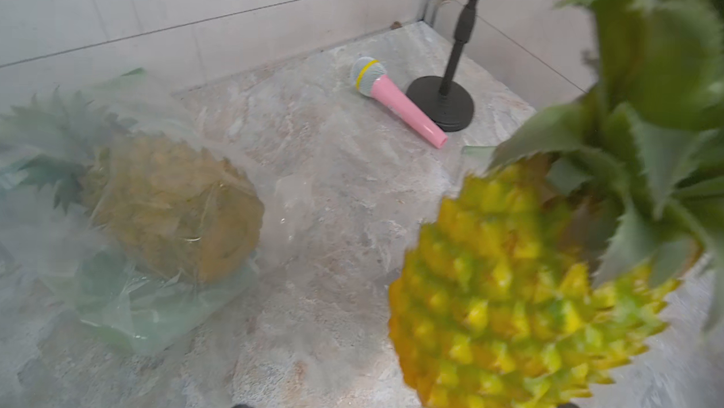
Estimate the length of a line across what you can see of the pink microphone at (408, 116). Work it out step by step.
True size ~ 17.0 cm
Opposite edges: (354, 62), (439, 147)
Size in pixels = sqrt((439 - 354)**2 + (147 - 62)**2) = 120 px
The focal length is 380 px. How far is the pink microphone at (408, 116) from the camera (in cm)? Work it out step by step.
Distance from the camera = focal length * true size / size in pixels = 380 * 17.0 / 120 = 53.8 cm
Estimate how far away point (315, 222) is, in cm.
44.1
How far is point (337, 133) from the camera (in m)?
0.53
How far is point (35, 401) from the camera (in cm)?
29.1
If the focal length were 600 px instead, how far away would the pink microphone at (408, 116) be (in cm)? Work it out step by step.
Distance from the camera = focal length * true size / size in pixels = 600 * 17.0 / 120 = 85.0 cm
